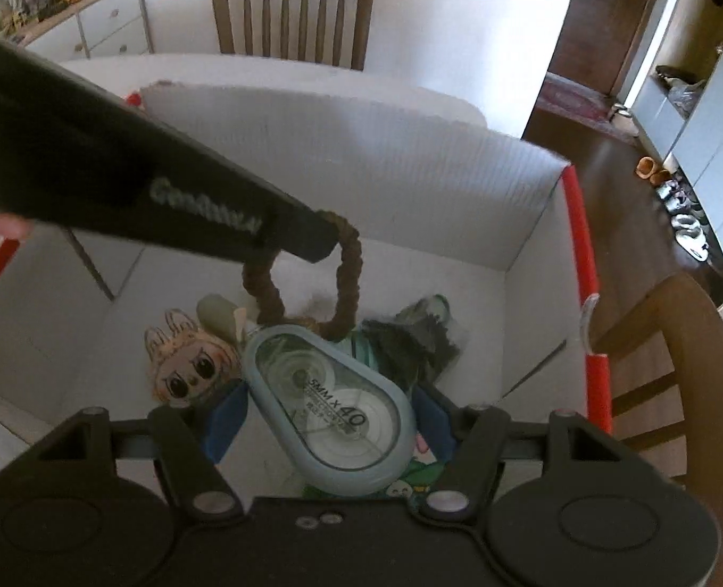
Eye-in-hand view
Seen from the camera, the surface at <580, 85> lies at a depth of 222.6 cm.
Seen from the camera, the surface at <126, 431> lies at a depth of 7.4 cm.
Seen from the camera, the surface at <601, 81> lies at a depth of 215.0 cm.
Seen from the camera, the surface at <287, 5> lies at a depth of 86.9 cm.
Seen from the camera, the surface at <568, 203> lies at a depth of 18.5 cm.
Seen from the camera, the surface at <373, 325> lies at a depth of 21.8 cm.
